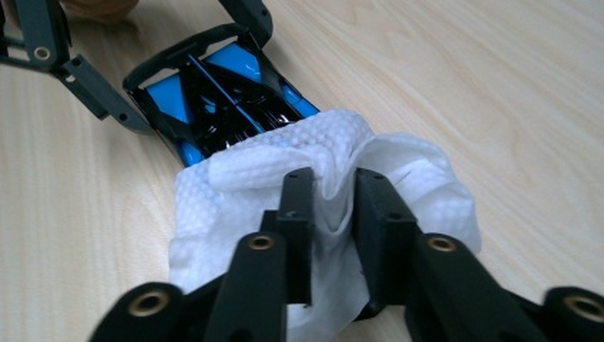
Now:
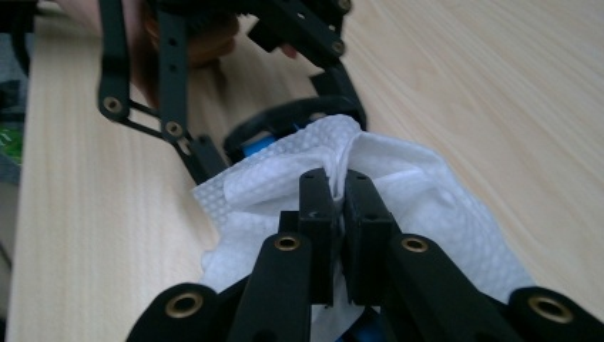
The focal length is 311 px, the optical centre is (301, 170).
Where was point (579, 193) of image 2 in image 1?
[511, 93]
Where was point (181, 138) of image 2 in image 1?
moved
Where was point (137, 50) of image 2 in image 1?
moved
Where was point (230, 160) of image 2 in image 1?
moved
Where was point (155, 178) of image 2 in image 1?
[100, 136]
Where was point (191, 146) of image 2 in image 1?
moved
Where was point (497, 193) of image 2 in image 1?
[431, 104]
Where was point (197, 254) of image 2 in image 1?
[141, 195]
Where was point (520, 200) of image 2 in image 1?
[454, 107]
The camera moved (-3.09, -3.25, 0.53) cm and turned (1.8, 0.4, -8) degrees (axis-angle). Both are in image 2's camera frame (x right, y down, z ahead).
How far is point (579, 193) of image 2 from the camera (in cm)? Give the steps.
In image 1: (511, 93)
Lens distortion: small
With the camera's turn undone = (511, 93) rotated by (-1.8, -0.4, 8) degrees = (515, 133)
Disparity in x = 515 − 579 = -64 px
Pixels from centre = 515 − 301 = 214 px
Depth = (focal length × move right − pixels from centre × move ahead) ÷ disparity = (311 × (-3.09) − 214 × 0.53) ÷ (-64) = (-960.99 − 113.42) ÷ (-64) = -1074.41 ÷ (-64) = 16.8 cm
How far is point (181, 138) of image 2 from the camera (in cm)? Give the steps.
In image 1: it moved, so can't triangulate
Estimated depth ≈ 12.4 cm
